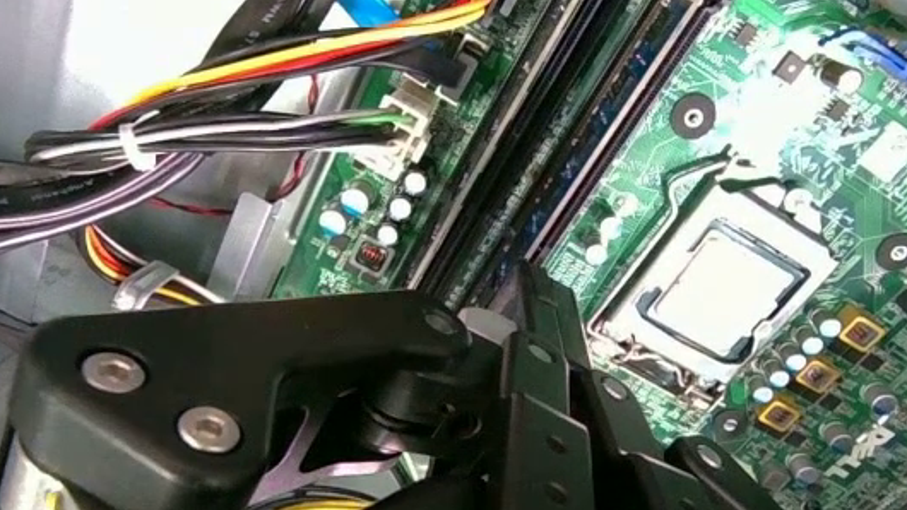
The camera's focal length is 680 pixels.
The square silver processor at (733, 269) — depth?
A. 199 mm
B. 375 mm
A.
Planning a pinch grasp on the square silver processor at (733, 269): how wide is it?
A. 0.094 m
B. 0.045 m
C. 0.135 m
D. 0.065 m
D.
